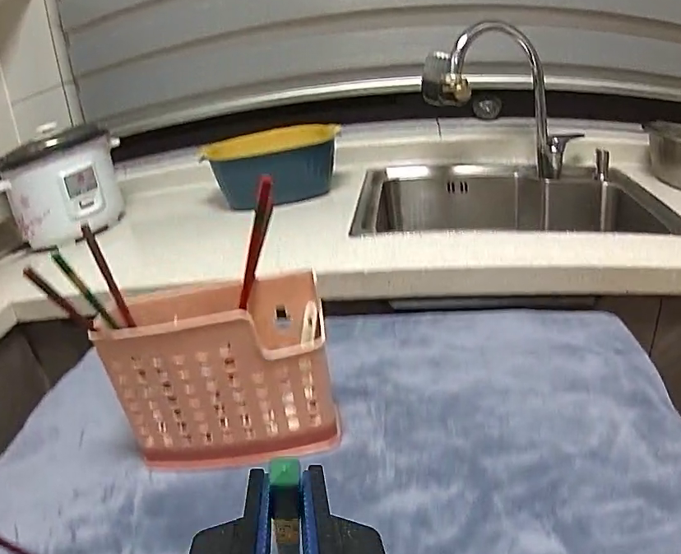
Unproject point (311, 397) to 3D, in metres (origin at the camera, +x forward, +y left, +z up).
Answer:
(0.410, 0.023, -0.098)

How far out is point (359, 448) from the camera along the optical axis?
42.1 centimetres

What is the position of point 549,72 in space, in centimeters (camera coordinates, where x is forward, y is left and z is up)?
(107.0, -49.7, 49.4)

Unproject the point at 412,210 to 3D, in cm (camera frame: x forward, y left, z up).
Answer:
(110.9, -15.8, 14.8)

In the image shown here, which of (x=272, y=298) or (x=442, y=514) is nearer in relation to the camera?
(x=442, y=514)

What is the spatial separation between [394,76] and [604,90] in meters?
0.511

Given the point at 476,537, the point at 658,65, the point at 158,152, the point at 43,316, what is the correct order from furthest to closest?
the point at 158,152
the point at 658,65
the point at 43,316
the point at 476,537

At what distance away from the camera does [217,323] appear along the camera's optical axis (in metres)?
0.365

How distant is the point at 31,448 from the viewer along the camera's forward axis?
0.462 metres

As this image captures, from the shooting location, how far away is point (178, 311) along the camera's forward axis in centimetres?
42.7

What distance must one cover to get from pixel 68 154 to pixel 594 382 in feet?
3.148

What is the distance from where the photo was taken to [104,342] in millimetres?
371

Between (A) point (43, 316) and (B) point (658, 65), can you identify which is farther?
(B) point (658, 65)

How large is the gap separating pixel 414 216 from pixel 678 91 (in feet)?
2.567

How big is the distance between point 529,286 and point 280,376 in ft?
1.232

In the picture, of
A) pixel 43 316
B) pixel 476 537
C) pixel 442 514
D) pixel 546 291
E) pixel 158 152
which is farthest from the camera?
pixel 158 152

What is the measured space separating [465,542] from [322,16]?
1108 mm

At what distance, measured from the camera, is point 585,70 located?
1.050 metres

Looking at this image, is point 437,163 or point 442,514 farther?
point 437,163

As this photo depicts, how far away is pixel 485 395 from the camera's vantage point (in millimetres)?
461

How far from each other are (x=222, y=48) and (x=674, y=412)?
1.158 meters

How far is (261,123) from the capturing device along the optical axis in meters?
1.245

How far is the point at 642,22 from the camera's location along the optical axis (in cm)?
96.6
